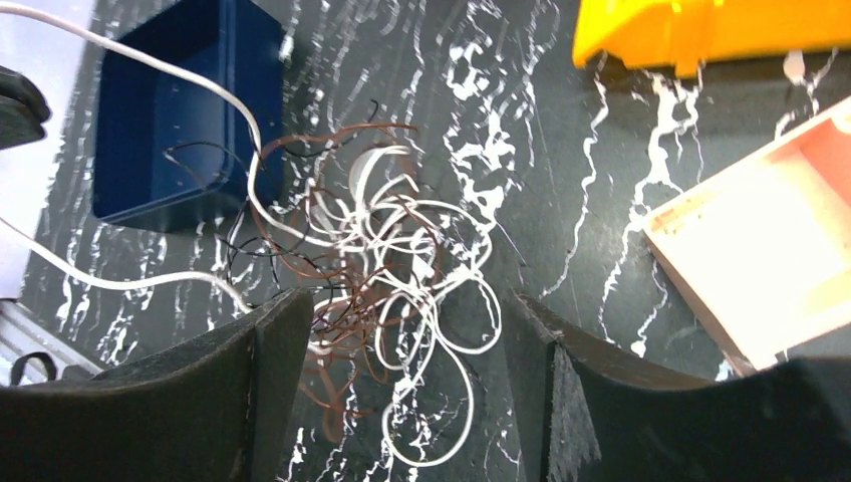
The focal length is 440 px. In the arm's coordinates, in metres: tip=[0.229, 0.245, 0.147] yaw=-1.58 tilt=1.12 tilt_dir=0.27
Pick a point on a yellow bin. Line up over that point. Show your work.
Yellow bin: pixel (680, 34)
Spot straight below the gripper: (518, 306)
Offset right in the picture ≈ 0.098 m
Offset up in the picture ≈ 0.123 m
Picture right, in the arm's axes = (cos(yaw), sin(yaw)) = (cos(-1.58), sin(-1.58)) = (-0.009, -1.000)
Picture up, in the arm's axes = (-sin(yaw), cos(yaw)) = (1.000, -0.009)
Move = offset right * picture right + offset up * picture up = 0.098 * (-0.009, -1.000) + 0.123 * (1.000, -0.009) = (0.122, -0.099) m
Goal = tip + move = (0.229, 0.245) + (0.122, -0.099) = (0.351, 0.146) m
Distance to move = sqrt(0.122^2 + (-0.099)^2) = 0.157 m
Already lined up (within 0.02 m)? 0.157 >= 0.02, so no
